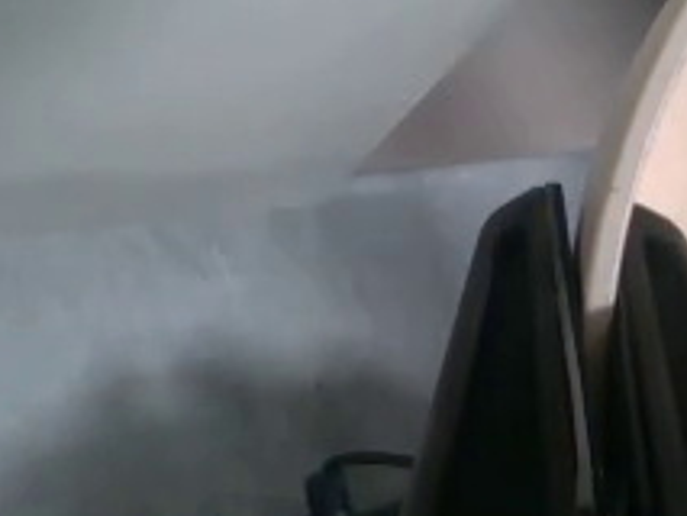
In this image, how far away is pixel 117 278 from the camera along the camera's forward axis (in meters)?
0.767

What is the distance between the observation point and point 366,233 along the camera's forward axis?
2.717ft

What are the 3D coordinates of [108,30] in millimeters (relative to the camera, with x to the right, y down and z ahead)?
(-82, -81, 393)

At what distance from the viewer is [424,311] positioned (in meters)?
0.838

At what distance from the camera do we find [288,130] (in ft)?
1.823

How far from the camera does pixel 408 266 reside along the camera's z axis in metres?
0.837

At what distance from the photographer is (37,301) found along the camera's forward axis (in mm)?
748

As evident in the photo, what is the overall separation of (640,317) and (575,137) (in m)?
0.703

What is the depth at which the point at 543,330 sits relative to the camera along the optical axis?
9.6 centimetres

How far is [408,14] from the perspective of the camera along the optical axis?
43.0 cm

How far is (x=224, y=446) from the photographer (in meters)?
0.779

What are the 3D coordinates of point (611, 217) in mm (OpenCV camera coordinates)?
(26, -4, 101)

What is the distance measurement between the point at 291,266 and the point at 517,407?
0.719 m

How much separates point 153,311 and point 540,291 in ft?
2.264

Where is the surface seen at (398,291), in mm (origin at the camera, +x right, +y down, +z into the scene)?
(46, 27, 832)

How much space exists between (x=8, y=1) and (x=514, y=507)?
1.045ft

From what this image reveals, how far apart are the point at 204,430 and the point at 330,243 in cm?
16.8

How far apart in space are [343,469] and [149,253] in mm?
246
